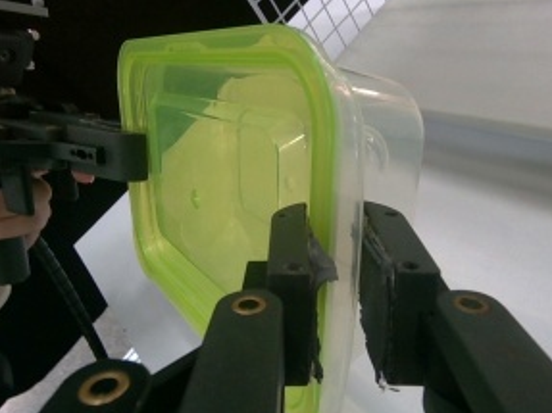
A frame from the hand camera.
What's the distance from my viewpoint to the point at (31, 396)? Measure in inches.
About 53.9 inches
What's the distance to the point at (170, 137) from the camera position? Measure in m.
About 0.193 meters
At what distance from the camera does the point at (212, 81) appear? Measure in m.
About 0.166 meters
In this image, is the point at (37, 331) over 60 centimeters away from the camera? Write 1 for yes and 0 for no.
1
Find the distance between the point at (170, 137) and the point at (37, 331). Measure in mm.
About 1276 millimeters
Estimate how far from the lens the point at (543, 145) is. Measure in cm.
About 26.0 centimeters
